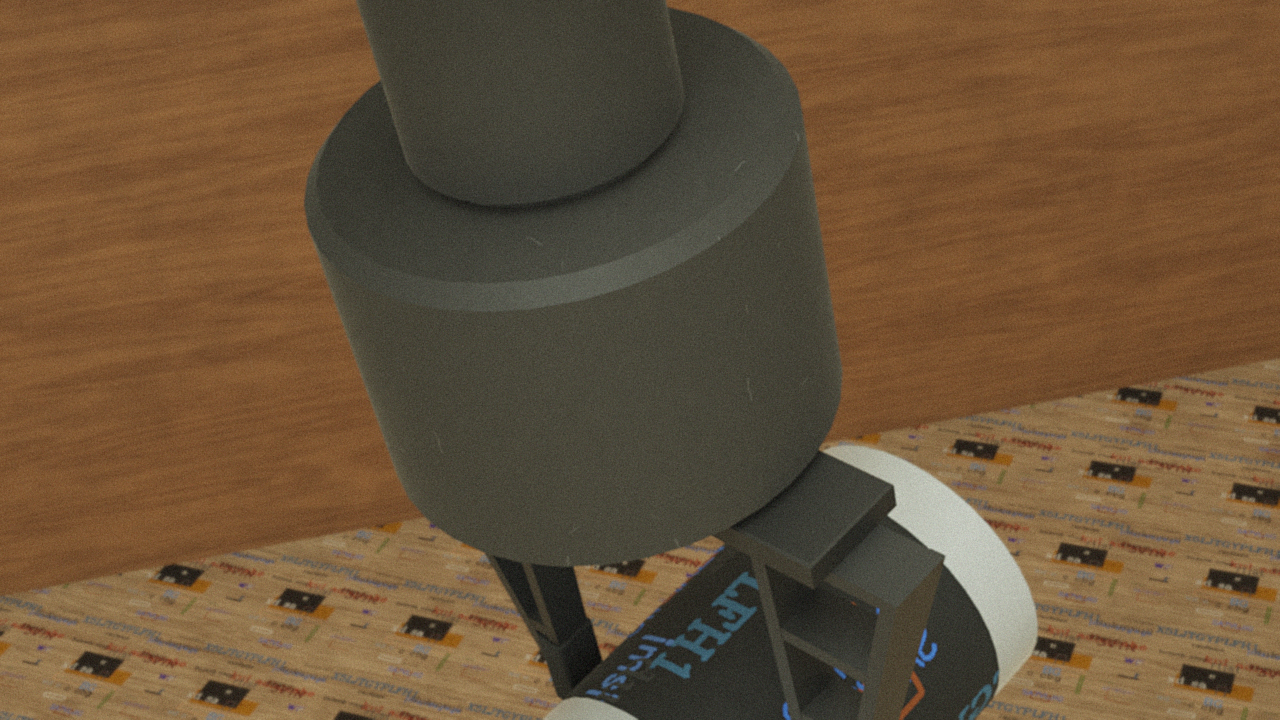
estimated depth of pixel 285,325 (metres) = 2.1
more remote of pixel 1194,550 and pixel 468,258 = pixel 1194,550
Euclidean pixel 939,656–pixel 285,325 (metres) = 1.7
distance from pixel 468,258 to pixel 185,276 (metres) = 1.8
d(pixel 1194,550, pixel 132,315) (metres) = 1.1
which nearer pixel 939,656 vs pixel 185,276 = pixel 939,656
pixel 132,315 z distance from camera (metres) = 2.1
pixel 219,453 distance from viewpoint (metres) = 2.2
